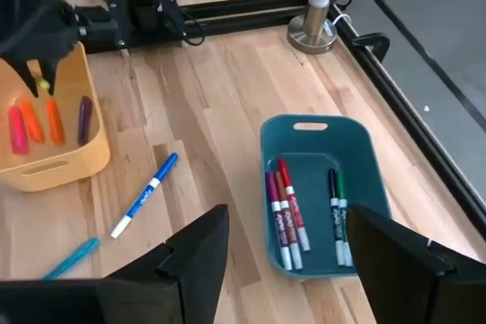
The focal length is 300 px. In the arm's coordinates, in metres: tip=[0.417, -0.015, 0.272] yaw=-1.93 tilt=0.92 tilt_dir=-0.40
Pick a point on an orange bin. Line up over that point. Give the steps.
Orange bin: pixel (53, 165)
Spot straight below the gripper: (260, 307)
Error right in the image ~ -0.245 m
Error up in the image ~ 0.137 m
Image right, in the arm's axes = (cos(yaw), sin(yaw)) = (cos(-1.93), sin(-1.93)) = (-0.352, -0.936)
Image up, in the arm's axes = (-sin(yaw), cos(yaw)) = (0.936, -0.352)
Move = error right * image right + error up * image up = -0.245 * (-0.352, -0.936) + 0.137 * (0.936, -0.352) = (0.214, 0.181) m
New position = tip + move = (0.417, -0.015) + (0.214, 0.181) = (0.631, 0.166) m
Distance to move = sqrt(0.214**2 + 0.181**2) = 0.280 m
Lined up to begin with (within 0.02 m)? 0.280 >= 0.02, so no
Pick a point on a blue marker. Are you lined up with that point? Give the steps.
Blue marker: pixel (163, 172)
Spot straight below the gripper: (260, 307)
Error right in the image ~ -0.136 m
Error up in the image ~ 0.166 m
Image right, in the arm's axes = (cos(yaw), sin(yaw)) = (cos(-1.93), sin(-1.93)) = (-0.352, -0.936)
Image up, in the arm's axes = (-sin(yaw), cos(yaw)) = (0.936, -0.352)
Move = error right * image right + error up * image up = -0.136 * (-0.352, -0.936) + 0.166 * (0.936, -0.352) = (0.203, 0.069) m
New position = tip + move = (0.417, -0.015) + (0.203, 0.069) = (0.620, 0.054) m
Distance to move = sqrt(0.203**2 + 0.069**2) = 0.214 m
Lined up (within 0.02 m)? 0.214 >= 0.02, so no
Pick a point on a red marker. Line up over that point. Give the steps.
Red marker: pixel (292, 201)
Spot straight below the gripper: (260, 307)
Error right in the image ~ 0.043 m
Error up in the image ~ 0.130 m
Image right, in the arm's axes = (cos(yaw), sin(yaw)) = (cos(-1.93), sin(-1.93)) = (-0.352, -0.936)
Image up, in the arm's axes = (-sin(yaw), cos(yaw)) = (0.936, -0.352)
Move = error right * image right + error up * image up = 0.043 * (-0.352, -0.936) + 0.130 * (0.936, -0.352) = (0.107, -0.086) m
New position = tip + move = (0.417, -0.015) + (0.107, -0.086) = (0.524, -0.101) m
Distance to move = sqrt(0.107**2 + (-0.086)**2) = 0.137 m
Lined up to begin with (within 0.02 m)? 0.137 >= 0.02, so no
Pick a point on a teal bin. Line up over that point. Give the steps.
Teal bin: pixel (322, 146)
Spot straight below the gripper: (260, 307)
Error right in the image ~ 0.089 m
Error up in the image ~ 0.214 m
Image right, in the arm's axes = (cos(yaw), sin(yaw)) = (cos(-1.93), sin(-1.93)) = (-0.352, -0.936)
Image up, in the arm's axes = (-sin(yaw), cos(yaw)) = (0.936, -0.352)
Move = error right * image right + error up * image up = 0.089 * (-0.352, -0.936) + 0.214 * (0.936, -0.352) = (0.169, -0.159) m
New position = tip + move = (0.417, -0.015) + (0.169, -0.159) = (0.586, -0.174) m
Distance to move = sqrt(0.169**2 + (-0.159)**2) = 0.232 m
Lined up to begin with (within 0.02 m)? 0.232 >= 0.02, so no
